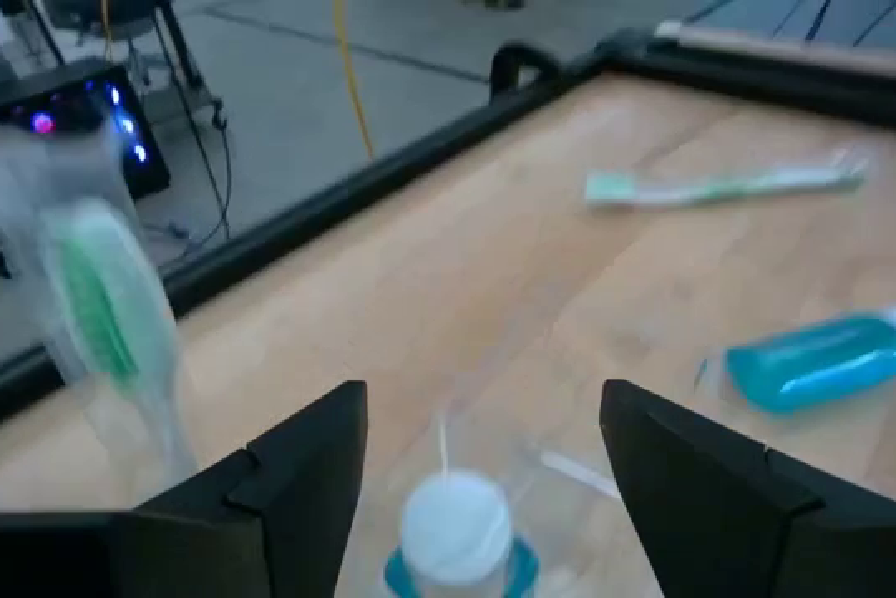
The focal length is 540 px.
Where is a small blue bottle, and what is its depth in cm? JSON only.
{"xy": [802, 367], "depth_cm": 22.0}
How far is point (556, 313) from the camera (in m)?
0.280
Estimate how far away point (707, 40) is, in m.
0.521
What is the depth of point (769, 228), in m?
0.320
